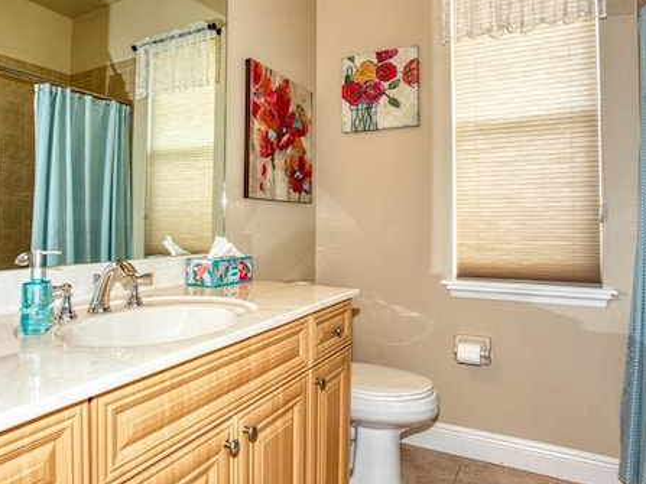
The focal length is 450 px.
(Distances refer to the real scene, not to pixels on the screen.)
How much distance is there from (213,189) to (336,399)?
907 mm

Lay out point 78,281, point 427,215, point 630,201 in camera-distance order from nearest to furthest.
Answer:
point 78,281 → point 630,201 → point 427,215

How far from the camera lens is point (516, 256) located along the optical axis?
84.3 inches

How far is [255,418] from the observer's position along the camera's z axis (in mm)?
1061

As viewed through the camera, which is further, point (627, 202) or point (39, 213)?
point (627, 202)

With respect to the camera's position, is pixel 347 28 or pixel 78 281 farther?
pixel 347 28

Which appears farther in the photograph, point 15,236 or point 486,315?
point 486,315

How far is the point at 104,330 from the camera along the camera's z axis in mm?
1087

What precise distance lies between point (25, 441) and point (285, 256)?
1688 mm

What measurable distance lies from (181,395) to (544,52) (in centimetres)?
209

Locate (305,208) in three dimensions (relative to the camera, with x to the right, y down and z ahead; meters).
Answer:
(-0.10, -0.19, 2.44)

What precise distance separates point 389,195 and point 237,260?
1041 millimetres

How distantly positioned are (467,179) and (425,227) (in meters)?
0.31

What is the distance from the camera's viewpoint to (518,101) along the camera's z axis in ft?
6.90

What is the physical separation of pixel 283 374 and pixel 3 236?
2.55ft

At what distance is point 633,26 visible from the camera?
6.27ft

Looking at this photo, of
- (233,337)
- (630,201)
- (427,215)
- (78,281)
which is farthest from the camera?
(427,215)

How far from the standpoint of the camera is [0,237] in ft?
3.39

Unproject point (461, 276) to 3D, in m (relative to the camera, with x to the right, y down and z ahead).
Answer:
(0.67, 0.16, 2.25)

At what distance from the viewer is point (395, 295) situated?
2388mm

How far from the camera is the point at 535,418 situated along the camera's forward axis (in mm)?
2160

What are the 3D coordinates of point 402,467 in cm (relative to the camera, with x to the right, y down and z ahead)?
(36, 104, 218)

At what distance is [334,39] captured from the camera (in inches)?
96.7
